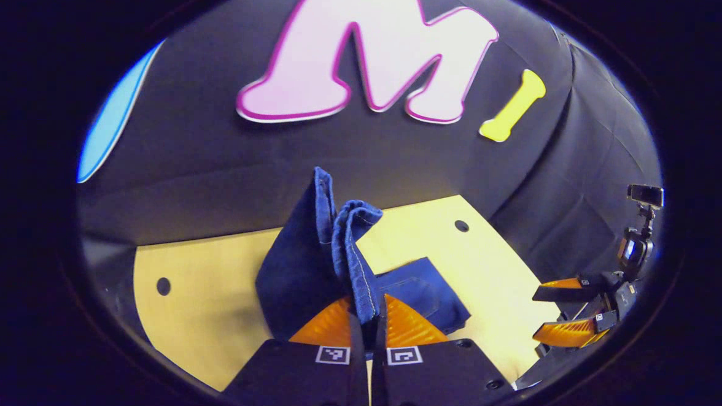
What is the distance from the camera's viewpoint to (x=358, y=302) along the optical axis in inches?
3.96

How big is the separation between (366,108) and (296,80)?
4.20 inches

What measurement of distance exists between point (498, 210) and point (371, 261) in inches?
31.19

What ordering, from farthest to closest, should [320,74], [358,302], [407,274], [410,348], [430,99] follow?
[407,274], [430,99], [320,74], [358,302], [410,348]

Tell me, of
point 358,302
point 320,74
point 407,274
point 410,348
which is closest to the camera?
point 410,348

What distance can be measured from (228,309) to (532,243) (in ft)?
4.026

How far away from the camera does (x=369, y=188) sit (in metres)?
0.417

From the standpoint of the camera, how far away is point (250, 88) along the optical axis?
15.4 centimetres

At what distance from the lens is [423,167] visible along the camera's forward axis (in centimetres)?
42.6

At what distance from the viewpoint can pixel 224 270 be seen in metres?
0.351

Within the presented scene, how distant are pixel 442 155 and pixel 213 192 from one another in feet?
1.510

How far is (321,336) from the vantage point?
7.3 cm

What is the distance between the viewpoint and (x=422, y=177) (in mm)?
461

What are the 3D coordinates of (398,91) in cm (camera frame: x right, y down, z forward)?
(5.0, -17.7, 22.8)

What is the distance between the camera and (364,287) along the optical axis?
10.8 cm

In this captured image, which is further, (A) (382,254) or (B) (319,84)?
(A) (382,254)

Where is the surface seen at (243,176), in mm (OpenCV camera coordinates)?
(-174, -44, 252)

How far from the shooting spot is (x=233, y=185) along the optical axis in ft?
0.838

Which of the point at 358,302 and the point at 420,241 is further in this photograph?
the point at 420,241

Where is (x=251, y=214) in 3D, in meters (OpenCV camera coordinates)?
(-0.213, 0.025, 0.339)

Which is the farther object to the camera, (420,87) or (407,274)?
(407,274)

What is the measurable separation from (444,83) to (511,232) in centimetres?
95.7

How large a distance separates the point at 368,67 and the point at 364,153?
16.3cm
